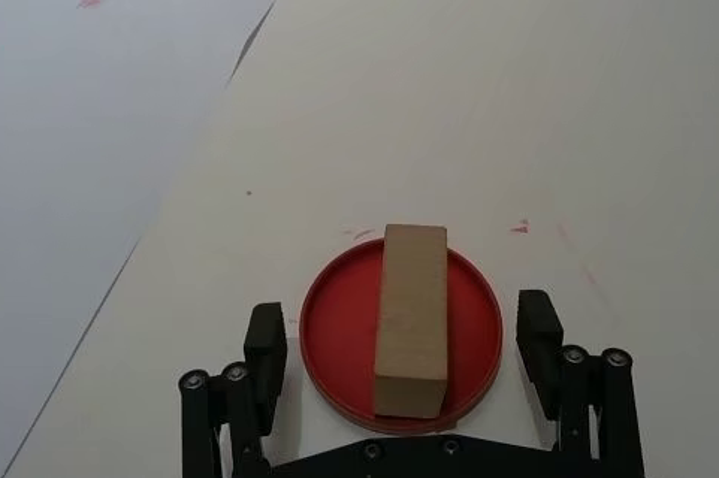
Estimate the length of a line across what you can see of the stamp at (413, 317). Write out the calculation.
Physical span ≈ 5.4 cm
Edge pixels: (410, 417), (416, 225)
Span in the image = √((416 - 410)² + (417 - 225)²) = 192 px
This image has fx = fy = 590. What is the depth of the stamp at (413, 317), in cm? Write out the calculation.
Depth = focal length · physical span / span in the image = 590 · 5.4 / 192 = 16.6 cm
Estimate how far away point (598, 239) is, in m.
0.220
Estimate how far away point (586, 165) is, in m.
0.246
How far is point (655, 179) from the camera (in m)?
0.240
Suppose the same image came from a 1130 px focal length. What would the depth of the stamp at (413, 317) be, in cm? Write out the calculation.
Depth = focal length · physical span / span in the image = 1130 · 5.4 / 192 = 31.8 cm
